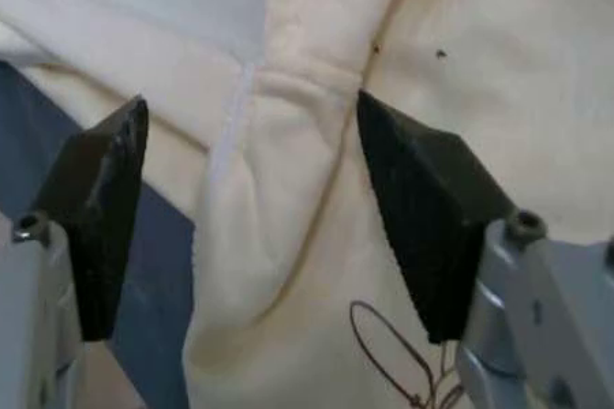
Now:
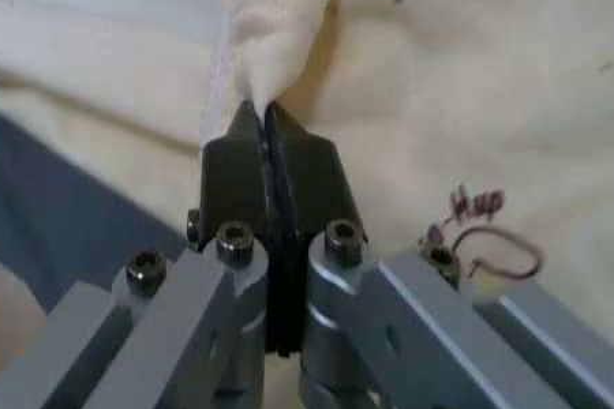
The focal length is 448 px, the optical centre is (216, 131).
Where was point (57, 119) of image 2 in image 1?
[101, 109]
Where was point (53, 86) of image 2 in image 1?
[102, 78]
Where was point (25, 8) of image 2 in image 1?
[79, 0]
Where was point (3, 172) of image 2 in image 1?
[43, 149]
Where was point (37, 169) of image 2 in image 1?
hidden
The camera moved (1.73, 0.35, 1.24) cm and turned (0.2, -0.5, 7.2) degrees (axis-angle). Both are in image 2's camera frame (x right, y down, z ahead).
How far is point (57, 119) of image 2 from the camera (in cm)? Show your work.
Match in image 1: (101, 109)
Lens distortion: small
Without the rotation = (101, 109) rotated by (-0.2, 0.5, -7.2) degrees = (103, 125)
Parallax in x = 103 - 57 = 46 px
Pixels from centre = 103 - 216 = -113 px
Depth = (focal length * move right - pixels from centre * move ahead) / parallax = (448 * 1.73 - (-113) * 1.24) / 46 = (775.04 - (-140.12)) / 46 = 915.16 / 46 = 19.9 cm
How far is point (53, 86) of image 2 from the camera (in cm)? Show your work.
Match in image 1: (102, 78)
Lens distortion: small, but non-square pixels can throw off triangulation
Depth by eye ~ 18.6 cm
